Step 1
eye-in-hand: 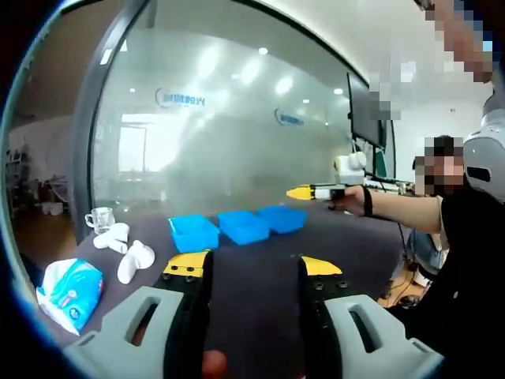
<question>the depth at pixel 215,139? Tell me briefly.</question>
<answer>About 736 millimeters from the camera.</answer>
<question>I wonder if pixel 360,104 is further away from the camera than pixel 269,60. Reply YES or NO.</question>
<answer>NO</answer>
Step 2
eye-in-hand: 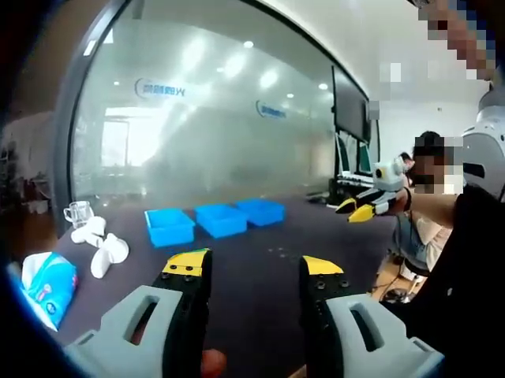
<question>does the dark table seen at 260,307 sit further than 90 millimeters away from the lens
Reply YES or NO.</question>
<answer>YES</answer>
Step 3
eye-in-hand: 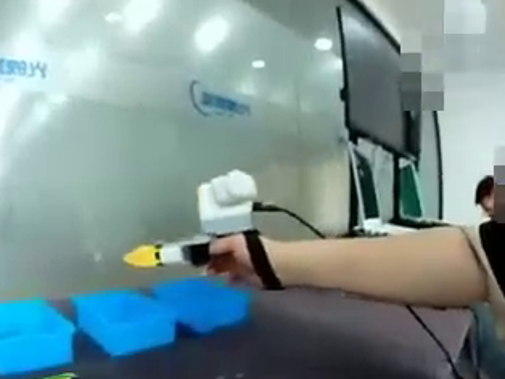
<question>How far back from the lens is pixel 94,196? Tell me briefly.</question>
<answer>Close to 720 millimeters.</answer>
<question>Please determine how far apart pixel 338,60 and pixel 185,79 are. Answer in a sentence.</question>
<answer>I get 933 millimeters.</answer>
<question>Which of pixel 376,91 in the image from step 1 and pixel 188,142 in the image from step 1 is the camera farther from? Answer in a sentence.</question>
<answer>It's pixel 376,91 in the image from step 1.</answer>
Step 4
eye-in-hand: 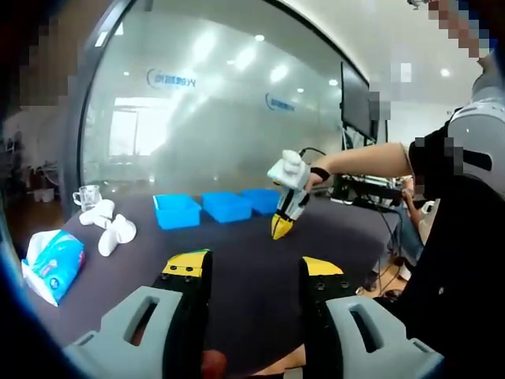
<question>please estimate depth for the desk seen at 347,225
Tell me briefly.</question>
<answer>Somewhere near 509 millimeters.</answer>
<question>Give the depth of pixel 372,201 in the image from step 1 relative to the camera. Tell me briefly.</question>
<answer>Roughly 323 millimeters.</answer>
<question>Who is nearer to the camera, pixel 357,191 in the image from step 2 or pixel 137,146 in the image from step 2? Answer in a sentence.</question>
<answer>That would be pixel 137,146 in the image from step 2.</answer>
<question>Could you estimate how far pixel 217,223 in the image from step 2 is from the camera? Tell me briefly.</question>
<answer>Depth: 441 millimeters.</answer>
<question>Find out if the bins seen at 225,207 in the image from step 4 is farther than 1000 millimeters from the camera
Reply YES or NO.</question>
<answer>NO</answer>
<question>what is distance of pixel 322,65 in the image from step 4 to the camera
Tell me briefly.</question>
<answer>Estimated at 1074 millimeters.</answer>
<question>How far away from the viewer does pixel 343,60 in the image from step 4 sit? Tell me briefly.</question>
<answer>1253 millimeters, roughly.</answer>
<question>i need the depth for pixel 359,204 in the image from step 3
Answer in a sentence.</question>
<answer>Its depth is about 955 millimeters.</answer>
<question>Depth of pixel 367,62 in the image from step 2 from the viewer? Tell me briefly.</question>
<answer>Approximately 1256 millimeters.</answer>
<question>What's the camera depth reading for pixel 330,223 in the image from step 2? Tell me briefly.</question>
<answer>About 610 millimeters.</answer>
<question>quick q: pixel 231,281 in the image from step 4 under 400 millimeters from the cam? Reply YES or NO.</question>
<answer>YES</answer>
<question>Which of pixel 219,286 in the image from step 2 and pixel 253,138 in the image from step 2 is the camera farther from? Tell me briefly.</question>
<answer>Looks like pixel 253,138 in the image from step 2.</answer>
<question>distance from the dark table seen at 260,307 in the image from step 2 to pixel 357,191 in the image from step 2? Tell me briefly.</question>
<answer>About 771 millimeters, straight-line.</answer>
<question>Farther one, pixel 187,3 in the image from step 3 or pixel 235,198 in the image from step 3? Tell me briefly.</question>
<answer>Probably pixel 187,3 in the image from step 3.</answer>
